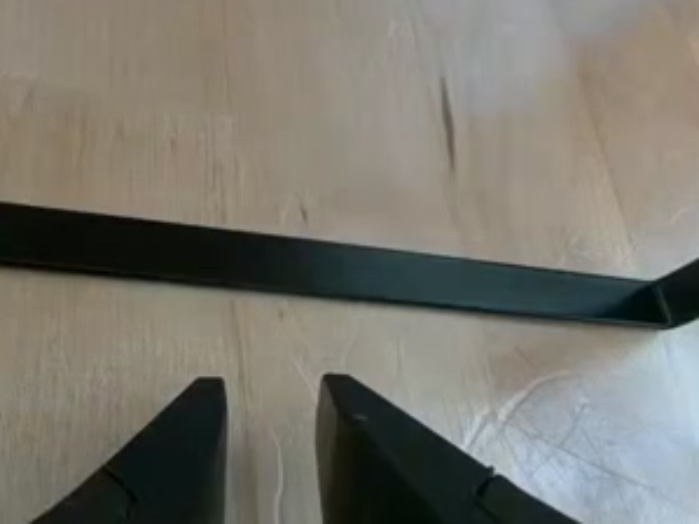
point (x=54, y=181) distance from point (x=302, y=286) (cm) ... 4.7
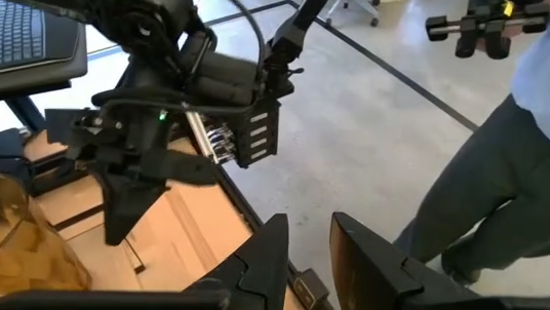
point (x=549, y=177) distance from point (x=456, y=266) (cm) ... 61.5
